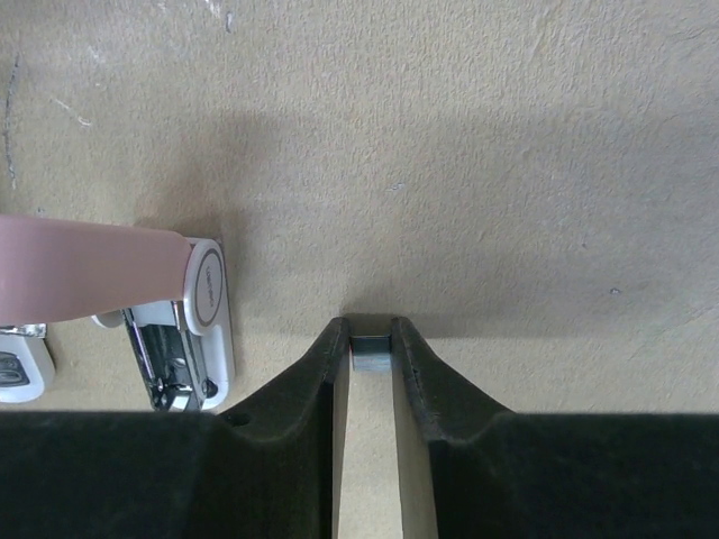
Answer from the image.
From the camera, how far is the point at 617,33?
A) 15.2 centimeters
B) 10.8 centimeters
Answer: B
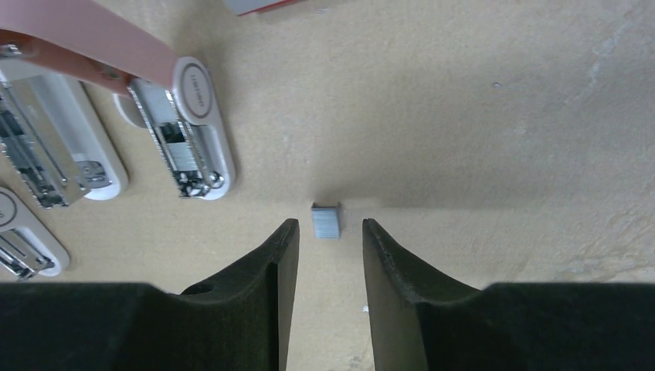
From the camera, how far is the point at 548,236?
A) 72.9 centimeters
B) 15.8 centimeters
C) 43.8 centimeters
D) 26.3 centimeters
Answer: B
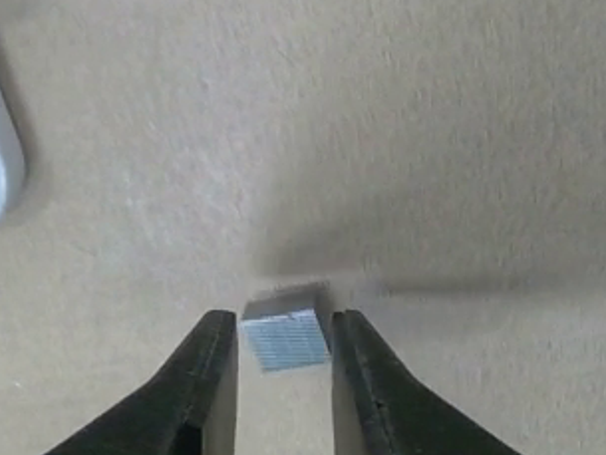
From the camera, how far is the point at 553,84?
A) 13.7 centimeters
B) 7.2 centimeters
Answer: A
